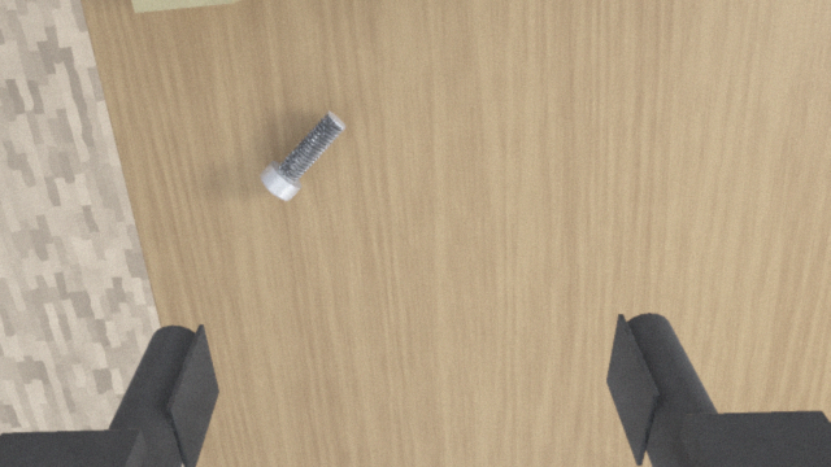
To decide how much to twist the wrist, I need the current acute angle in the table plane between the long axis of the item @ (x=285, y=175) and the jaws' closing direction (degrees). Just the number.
45

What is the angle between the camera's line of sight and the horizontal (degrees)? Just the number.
68

